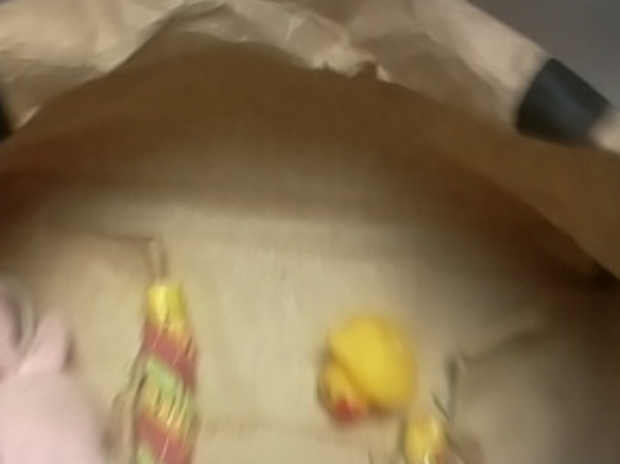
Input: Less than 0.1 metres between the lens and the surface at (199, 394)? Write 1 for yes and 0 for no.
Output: 0
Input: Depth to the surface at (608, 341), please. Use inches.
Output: about 9.4 inches
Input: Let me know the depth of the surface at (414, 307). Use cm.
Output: about 24.0 centimetres
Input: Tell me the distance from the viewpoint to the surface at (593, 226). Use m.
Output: about 0.189 metres
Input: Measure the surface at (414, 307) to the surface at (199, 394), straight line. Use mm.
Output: about 76 millimetres
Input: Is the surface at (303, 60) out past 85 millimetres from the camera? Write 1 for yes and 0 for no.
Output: 1
